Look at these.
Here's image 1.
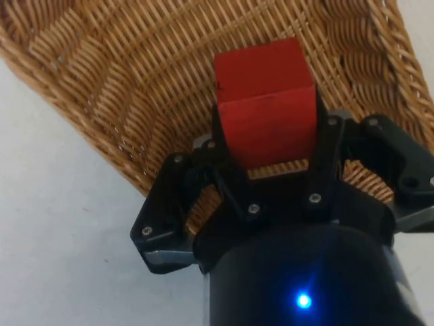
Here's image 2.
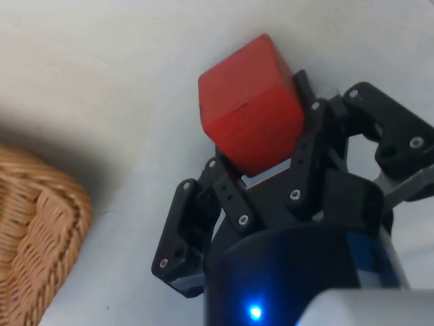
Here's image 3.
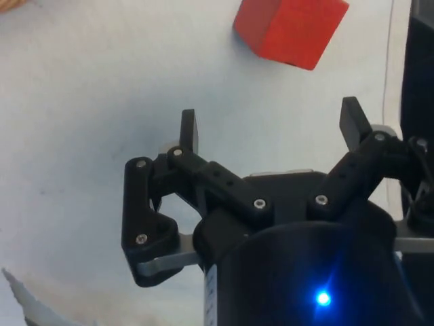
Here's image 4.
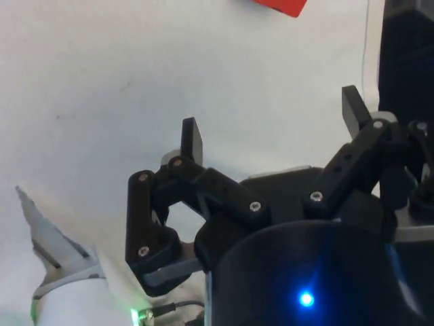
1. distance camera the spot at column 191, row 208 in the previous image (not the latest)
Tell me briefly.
42.3 cm.
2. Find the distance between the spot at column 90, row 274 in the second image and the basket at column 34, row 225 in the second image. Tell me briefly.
Around 9.0 cm, point to point.
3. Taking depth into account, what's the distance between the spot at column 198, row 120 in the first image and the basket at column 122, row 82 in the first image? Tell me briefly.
6.4 cm
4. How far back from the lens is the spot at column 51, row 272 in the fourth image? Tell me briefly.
I'd say 55.1 cm.
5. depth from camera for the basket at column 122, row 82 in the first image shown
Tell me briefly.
Estimated at 28.4 cm.
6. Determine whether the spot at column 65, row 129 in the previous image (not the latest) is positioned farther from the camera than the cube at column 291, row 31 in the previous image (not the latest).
yes
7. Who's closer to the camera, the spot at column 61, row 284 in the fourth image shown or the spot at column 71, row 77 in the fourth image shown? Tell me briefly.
The spot at column 71, row 77 in the fourth image shown is closer.
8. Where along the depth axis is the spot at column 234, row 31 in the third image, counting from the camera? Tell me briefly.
Maybe 31.0 cm.
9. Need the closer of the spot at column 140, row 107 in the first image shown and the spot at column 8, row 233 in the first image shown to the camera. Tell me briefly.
The spot at column 140, row 107 in the first image shown, it seems.
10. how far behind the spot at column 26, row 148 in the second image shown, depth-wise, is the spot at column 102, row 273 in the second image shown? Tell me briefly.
Around 8.9 cm deeper.
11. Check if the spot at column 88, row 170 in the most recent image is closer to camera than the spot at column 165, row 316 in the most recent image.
yes
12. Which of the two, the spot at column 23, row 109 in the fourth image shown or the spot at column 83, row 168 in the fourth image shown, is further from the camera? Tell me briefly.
That's the spot at column 83, row 168 in the fourth image shown.
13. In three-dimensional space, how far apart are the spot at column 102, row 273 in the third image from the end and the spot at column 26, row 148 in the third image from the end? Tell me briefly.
My estimate is 14.4 cm.
